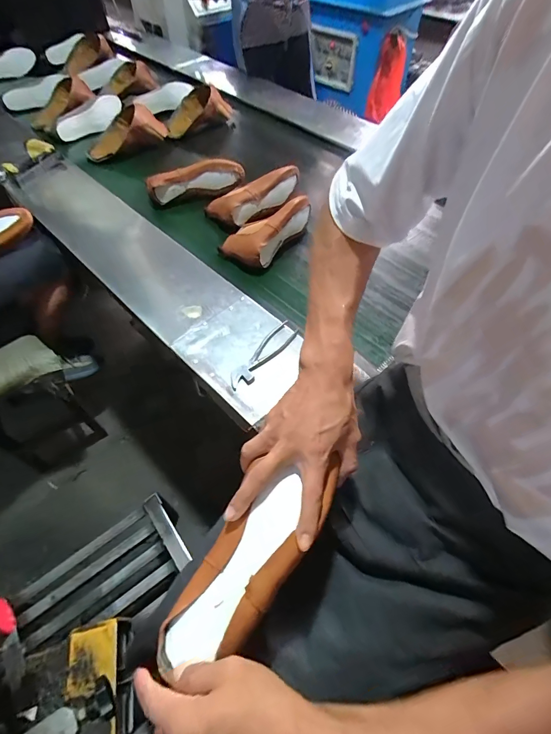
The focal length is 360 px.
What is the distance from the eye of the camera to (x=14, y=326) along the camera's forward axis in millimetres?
1087

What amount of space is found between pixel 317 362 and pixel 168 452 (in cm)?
125.7

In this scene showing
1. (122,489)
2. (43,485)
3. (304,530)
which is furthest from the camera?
(122,489)

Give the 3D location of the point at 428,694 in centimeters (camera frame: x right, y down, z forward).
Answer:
(12.1, 25.9, 28.5)

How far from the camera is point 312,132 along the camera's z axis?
1.53 metres

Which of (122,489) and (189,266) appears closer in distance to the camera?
(189,266)

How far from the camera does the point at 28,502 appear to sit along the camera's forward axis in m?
1.27

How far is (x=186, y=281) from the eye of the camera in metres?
0.91

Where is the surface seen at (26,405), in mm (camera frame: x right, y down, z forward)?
(-955, 146, 1386)

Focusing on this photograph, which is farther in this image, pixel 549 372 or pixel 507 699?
pixel 507 699

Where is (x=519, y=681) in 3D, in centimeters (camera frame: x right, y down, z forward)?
(18.8, 24.3, 27.8)

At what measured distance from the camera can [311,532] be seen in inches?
13.81

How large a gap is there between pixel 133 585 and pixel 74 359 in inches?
29.52

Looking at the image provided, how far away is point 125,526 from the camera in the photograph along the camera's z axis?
3.264 feet

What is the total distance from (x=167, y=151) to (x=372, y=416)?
131.1cm

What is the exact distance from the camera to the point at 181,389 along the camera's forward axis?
5.643 feet

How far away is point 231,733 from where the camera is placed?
10.53 inches

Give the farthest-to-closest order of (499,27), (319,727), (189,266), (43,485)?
(43,485)
(189,266)
(319,727)
(499,27)

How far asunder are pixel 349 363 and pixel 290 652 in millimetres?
334

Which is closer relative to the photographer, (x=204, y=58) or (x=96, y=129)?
(x=96, y=129)

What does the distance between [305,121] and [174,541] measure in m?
1.67

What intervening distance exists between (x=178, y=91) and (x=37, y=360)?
1.18 meters

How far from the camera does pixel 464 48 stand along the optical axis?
243mm
